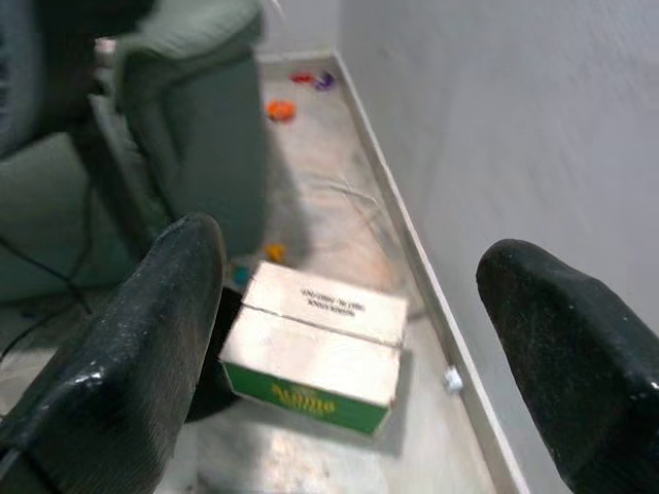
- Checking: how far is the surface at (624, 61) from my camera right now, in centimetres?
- The range from the camera to the surface at (624, 61) is 34.2 centimetres.
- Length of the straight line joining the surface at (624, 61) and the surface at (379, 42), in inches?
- In the real scene, the surface at (624, 61) and the surface at (379, 42) are separated by 27.6 inches, point to point.
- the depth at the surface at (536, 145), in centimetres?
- In camera coordinates, the surface at (536, 145) has a depth of 46.3 centimetres.
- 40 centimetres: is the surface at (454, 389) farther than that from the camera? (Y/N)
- Y
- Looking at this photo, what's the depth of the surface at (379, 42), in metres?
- The distance from the camera to the surface at (379, 42) is 0.958 metres.
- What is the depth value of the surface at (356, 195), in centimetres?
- Measured from the camera, the surface at (356, 195) is 106.2 centimetres away.
